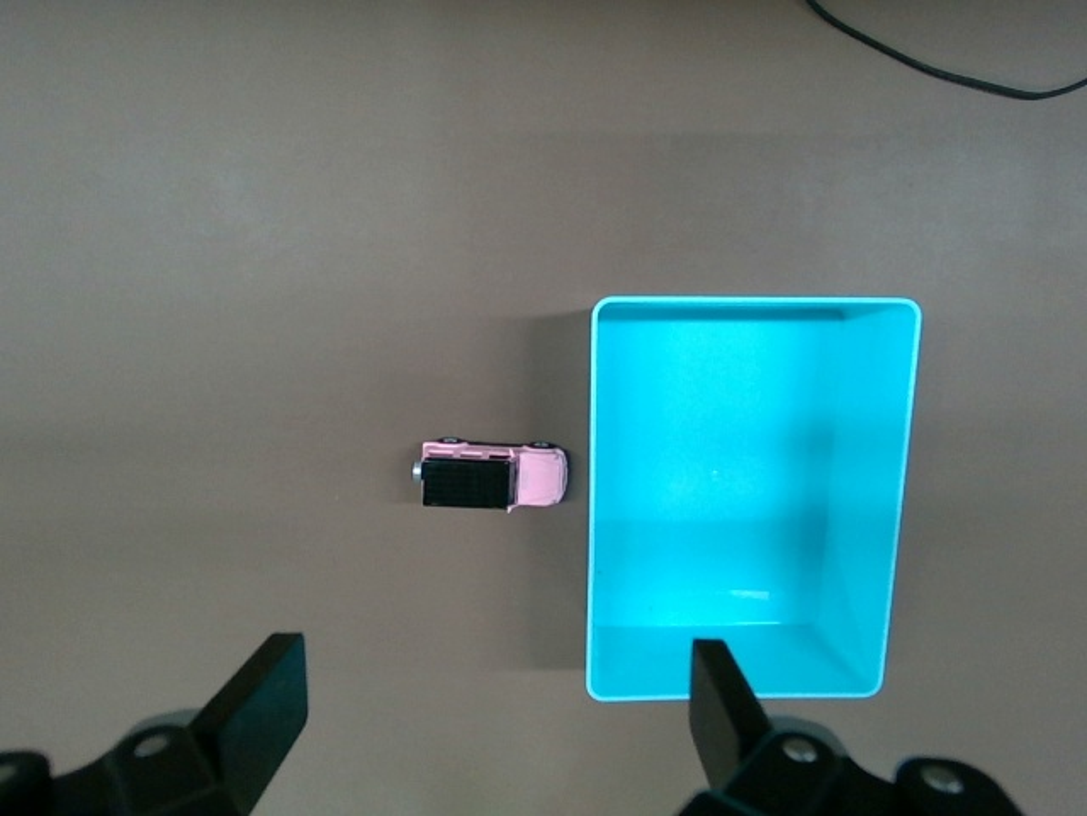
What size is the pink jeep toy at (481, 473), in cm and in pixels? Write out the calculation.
True size ≈ 13.0 cm
Edges: (413, 470), (565, 478)
Size in pixels = √((565 − 413)² + (478 − 470)²) = 152 px
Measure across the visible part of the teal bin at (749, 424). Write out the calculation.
True size ≈ 25.6 cm
Edges: (590, 496), (903, 501)
Size in pixels = √((903 − 590)² + (501 − 496)²) = 313 px
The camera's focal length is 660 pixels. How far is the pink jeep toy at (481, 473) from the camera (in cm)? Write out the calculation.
Distance from the camera = focal length × true size ÷ size in pixels = 660 × 13.0 ÷ 152 = 56.4 cm
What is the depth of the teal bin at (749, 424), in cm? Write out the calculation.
Distance from the camera = focal length × true size ÷ size in pixels = 660 × 25.6 ÷ 313 = 54.0 cm
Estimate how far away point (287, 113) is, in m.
0.54
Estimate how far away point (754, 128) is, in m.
0.55
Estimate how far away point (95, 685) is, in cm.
62.6
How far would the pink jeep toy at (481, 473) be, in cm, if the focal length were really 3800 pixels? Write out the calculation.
Distance from the camera = focal length × true size ÷ size in pixels = 3800 × 13.0 ÷ 152 = 325.0 cm
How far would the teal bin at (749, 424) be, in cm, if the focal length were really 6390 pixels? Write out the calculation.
Distance from the camera = focal length × true size ÷ size in pixels = 6390 × 25.6 ÷ 313 = 522.6 cm
